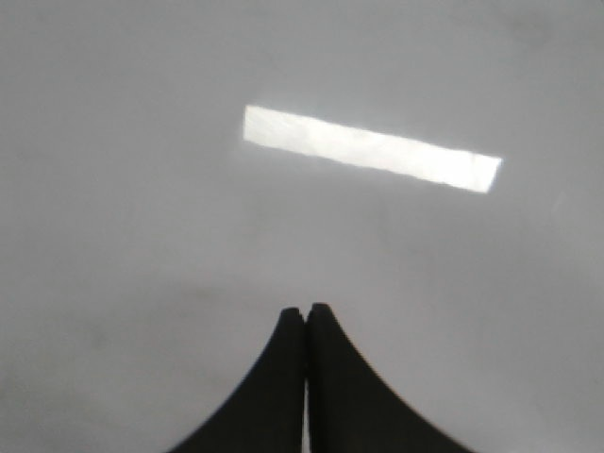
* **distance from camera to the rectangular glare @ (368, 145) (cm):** 21.7
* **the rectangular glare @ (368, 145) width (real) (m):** 0.018
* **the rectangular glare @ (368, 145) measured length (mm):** 120
